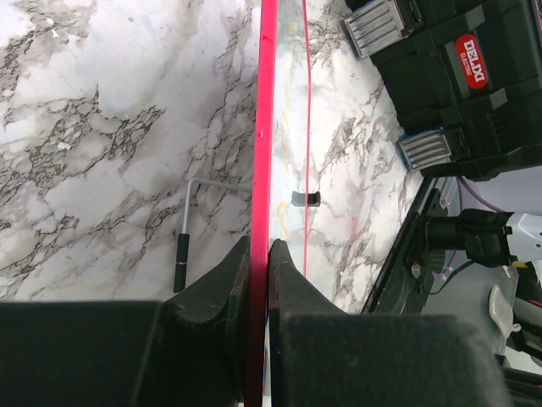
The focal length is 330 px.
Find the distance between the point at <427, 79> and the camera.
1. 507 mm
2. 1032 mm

1

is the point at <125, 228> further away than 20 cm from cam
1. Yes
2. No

1

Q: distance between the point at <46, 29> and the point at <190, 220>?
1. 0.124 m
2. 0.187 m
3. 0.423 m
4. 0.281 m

2

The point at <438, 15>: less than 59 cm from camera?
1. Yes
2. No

1

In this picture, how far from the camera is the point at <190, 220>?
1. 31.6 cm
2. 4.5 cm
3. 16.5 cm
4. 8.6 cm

1

